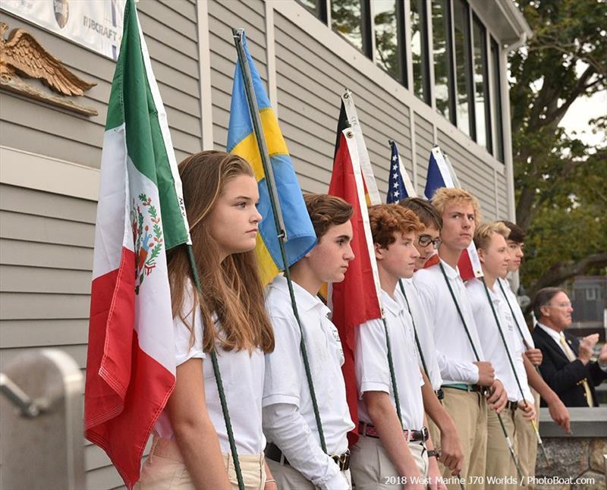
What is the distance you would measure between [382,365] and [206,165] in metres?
1.45

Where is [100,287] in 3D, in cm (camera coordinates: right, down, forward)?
(-60, 13, 272)

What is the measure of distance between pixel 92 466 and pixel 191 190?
2.05 meters

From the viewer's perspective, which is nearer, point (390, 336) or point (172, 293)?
point (172, 293)

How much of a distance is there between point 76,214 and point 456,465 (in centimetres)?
226

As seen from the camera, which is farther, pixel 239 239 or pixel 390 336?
pixel 390 336

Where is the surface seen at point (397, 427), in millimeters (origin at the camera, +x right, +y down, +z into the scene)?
(400, 778, 3934)

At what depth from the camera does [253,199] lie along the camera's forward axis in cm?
303

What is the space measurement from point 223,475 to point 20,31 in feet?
7.71

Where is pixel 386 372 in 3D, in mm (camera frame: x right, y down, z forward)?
(362, 557, 4020)

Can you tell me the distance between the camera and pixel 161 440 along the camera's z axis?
2680 mm

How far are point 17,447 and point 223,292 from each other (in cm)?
183

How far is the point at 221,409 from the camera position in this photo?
109 inches

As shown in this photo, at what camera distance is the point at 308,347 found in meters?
3.39

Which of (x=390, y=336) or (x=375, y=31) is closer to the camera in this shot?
(x=390, y=336)

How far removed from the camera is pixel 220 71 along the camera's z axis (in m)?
6.25

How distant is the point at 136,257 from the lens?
2725 millimetres

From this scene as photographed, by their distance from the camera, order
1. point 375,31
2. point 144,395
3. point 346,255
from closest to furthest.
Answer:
1. point 144,395
2. point 346,255
3. point 375,31

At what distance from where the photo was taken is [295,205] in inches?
143

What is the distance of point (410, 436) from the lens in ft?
13.5

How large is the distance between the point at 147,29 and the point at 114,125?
251cm

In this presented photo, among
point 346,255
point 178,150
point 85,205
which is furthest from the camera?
point 178,150

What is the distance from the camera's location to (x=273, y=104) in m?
7.00
